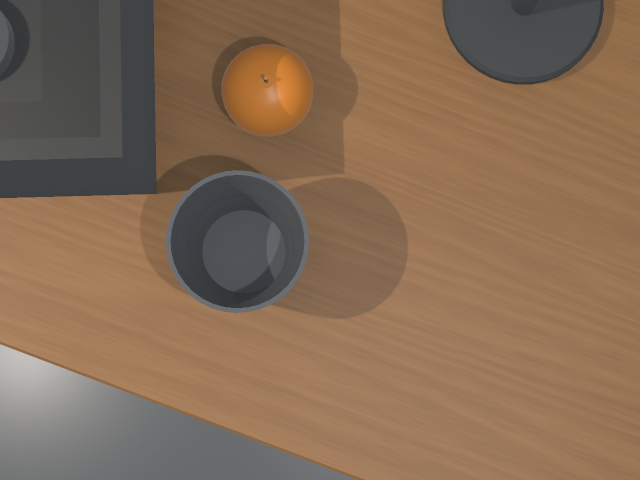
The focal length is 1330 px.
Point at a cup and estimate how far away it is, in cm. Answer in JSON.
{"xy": [237, 241], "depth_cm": 93.1}
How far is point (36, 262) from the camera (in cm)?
93.3
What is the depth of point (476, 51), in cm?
93.4
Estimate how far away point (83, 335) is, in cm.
92.9
